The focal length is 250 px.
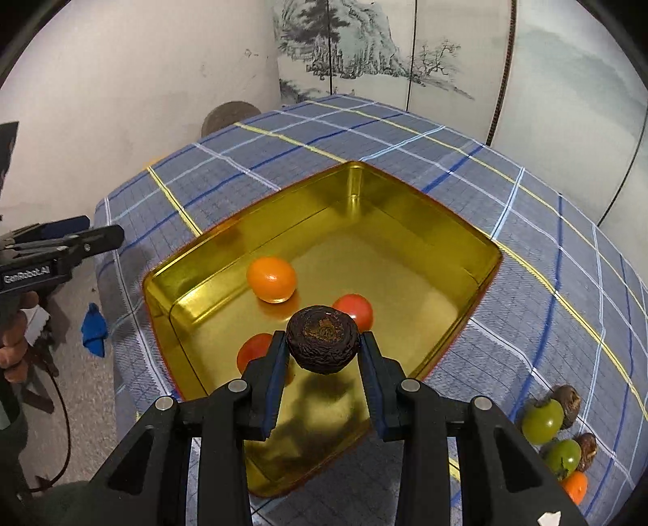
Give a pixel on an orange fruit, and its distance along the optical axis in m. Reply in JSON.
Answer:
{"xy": [270, 279], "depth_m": 0.175}

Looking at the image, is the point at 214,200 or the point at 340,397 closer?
the point at 340,397

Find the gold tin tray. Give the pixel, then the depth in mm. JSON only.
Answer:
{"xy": [409, 194], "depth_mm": 213}

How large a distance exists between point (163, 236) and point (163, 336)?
0.165m

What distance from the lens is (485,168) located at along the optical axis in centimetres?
34.2

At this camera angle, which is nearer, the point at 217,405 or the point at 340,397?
the point at 217,405

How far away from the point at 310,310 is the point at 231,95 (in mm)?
1769

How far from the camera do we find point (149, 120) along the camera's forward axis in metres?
1.006

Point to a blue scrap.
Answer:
(94, 330)

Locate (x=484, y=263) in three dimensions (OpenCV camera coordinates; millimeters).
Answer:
(137, -10, 180)

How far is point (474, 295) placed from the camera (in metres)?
0.186

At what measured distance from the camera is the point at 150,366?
161 millimetres

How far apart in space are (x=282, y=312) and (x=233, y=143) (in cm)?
37.0

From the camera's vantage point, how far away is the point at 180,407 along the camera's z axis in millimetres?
63

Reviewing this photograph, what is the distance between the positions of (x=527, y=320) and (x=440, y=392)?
0.121m

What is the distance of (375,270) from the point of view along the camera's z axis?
213 millimetres

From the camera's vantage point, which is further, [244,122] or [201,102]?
[201,102]

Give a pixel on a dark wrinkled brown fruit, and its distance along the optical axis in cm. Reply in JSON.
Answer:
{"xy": [323, 340], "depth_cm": 10.4}

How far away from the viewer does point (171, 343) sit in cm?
14.9

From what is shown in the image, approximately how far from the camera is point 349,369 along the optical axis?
0.540ft

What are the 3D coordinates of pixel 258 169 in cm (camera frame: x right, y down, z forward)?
(-9.2, -15.1, 32.7)
